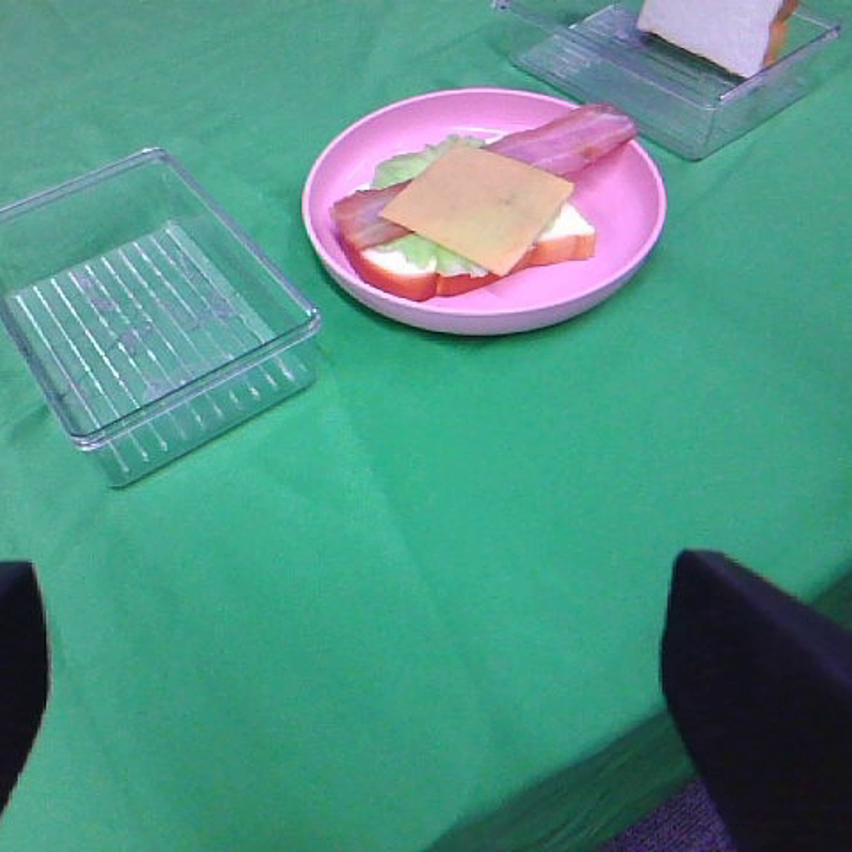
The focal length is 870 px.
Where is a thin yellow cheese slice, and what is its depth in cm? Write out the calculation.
Position in the image: (480, 203)
Endpoints: (423, 172), (540, 231)
Apparent size = sqrt((540 - 423)^2 + (231 - 172)^2) = 131 px
Actual size: about 7.9 cm
Depth = focal length * actual size / apparent size = 870 * 7.9 / 131 = 52.5 cm
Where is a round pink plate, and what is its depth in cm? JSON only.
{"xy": [622, 194], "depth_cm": 53.3}
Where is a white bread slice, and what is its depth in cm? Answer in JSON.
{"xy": [735, 34], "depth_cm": 61.0}
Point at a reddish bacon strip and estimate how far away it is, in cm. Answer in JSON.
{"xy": [574, 141], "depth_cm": 53.9}
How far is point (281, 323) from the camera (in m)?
0.482
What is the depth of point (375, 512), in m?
0.418
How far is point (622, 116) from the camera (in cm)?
54.1
